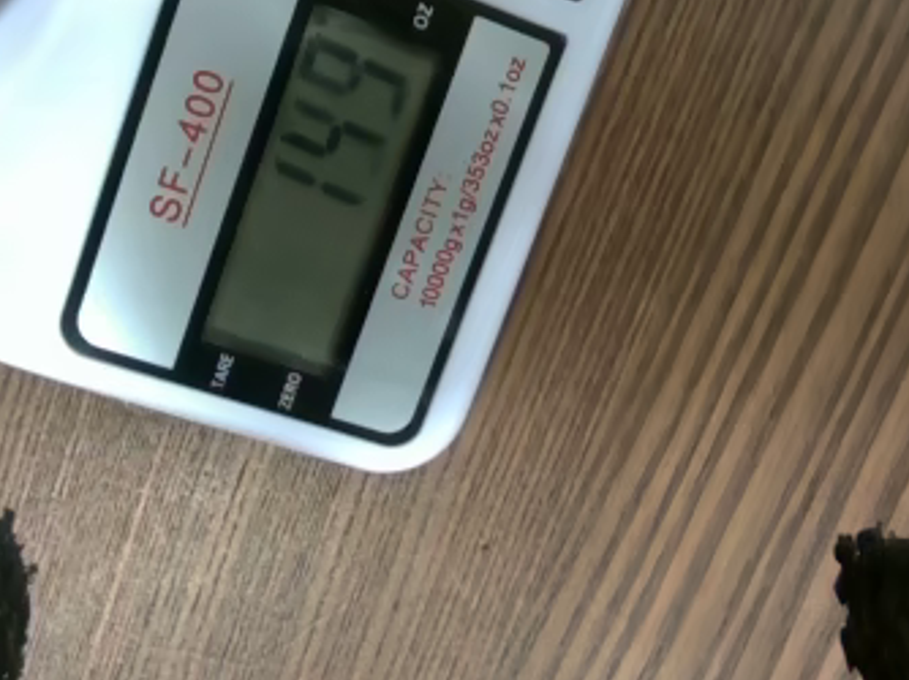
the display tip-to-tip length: 51 millimetres
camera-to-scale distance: 127 millimetres
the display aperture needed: 19 millimetres
